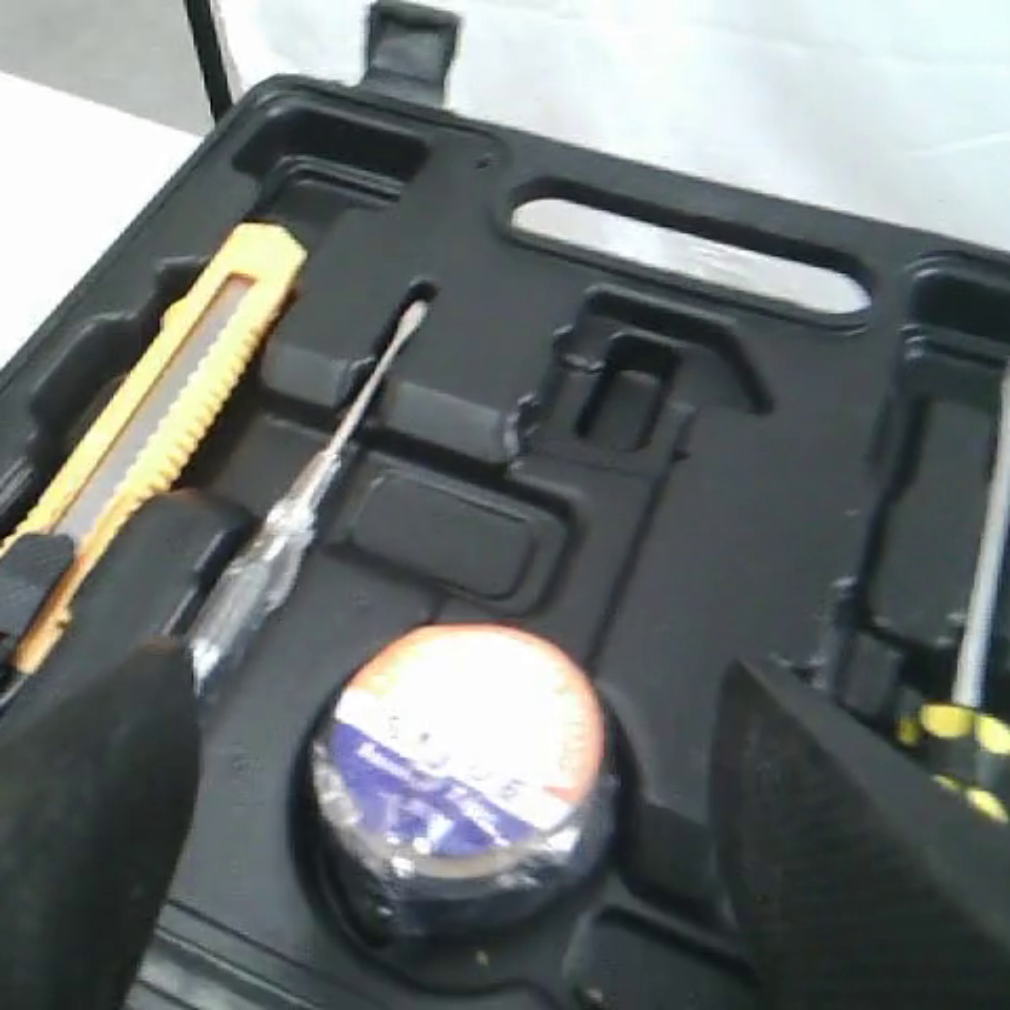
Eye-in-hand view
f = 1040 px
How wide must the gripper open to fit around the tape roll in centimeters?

Roughly 5.1 centimeters.

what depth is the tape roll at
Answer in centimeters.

Roughly 17.6 centimeters.

